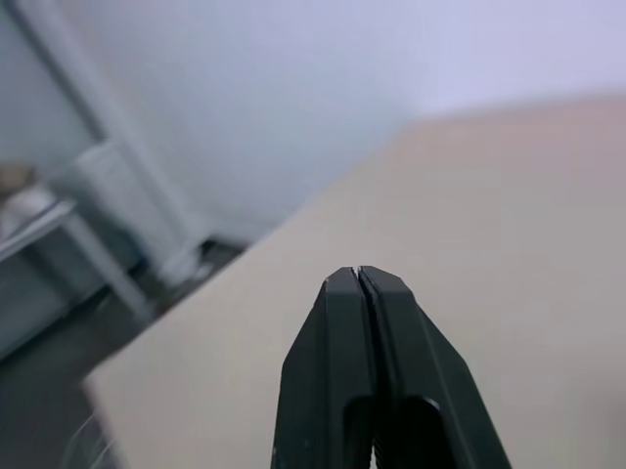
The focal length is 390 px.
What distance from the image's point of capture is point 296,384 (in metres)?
0.063

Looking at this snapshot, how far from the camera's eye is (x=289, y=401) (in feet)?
0.202

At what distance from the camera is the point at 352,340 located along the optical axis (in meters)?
0.067

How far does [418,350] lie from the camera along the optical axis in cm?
6.5

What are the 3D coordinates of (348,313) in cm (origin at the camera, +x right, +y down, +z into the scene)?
(0.8, 1.4, 7.2)

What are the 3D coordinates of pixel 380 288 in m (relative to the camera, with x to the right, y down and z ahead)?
(0.015, 0.011, 0.080)

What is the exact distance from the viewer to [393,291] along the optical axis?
7.8 centimetres

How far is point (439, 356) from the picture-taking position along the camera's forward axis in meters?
0.066

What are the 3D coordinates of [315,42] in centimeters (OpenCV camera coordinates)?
(1.7, -42.4, 83.6)

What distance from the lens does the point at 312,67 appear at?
0.878 m

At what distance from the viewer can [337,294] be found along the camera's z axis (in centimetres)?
7.7

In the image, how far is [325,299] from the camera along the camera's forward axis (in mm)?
76
